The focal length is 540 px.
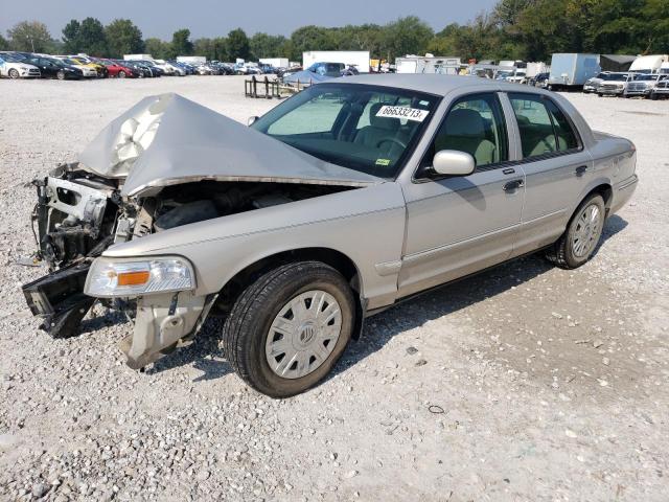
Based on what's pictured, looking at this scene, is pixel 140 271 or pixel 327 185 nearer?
pixel 140 271

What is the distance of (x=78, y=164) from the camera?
394 centimetres

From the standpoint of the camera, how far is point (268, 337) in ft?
9.46

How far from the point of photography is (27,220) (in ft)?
18.7

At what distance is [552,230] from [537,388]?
174 centimetres

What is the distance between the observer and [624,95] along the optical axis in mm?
32594

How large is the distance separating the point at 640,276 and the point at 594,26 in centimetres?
6567

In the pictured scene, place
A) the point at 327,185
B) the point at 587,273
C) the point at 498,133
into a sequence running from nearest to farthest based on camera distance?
the point at 327,185, the point at 498,133, the point at 587,273

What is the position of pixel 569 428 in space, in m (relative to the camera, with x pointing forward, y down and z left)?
(3.00, 0.98, -1.30)

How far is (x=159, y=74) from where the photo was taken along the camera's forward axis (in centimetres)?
5188

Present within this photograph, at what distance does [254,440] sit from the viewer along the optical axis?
2791 mm

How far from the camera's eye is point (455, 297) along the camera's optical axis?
14.9ft

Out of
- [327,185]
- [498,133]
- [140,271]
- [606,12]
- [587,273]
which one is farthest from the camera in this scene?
[606,12]

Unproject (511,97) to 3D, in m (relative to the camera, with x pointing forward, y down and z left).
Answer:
(4.09, -1.15, -1.33)

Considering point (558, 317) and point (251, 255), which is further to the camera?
point (558, 317)

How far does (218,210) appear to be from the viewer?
3.19 metres

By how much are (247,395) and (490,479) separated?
4.52 feet

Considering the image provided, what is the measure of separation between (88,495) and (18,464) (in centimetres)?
43

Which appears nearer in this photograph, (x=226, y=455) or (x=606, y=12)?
(x=226, y=455)

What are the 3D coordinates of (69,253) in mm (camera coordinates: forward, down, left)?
(3473, 17, 1695)

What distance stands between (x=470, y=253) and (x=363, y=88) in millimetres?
1432

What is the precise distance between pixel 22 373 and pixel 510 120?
3.64 m

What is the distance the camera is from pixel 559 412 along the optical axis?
313 cm
